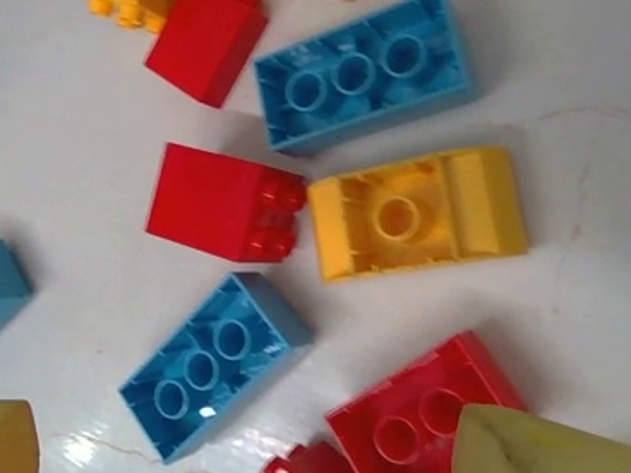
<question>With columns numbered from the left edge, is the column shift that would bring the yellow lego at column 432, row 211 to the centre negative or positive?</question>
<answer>Negative.</answer>
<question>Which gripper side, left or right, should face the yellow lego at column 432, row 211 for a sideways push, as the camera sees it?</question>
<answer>Right.</answer>
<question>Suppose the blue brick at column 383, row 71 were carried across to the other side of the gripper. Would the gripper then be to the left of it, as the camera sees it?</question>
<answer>No.</answer>
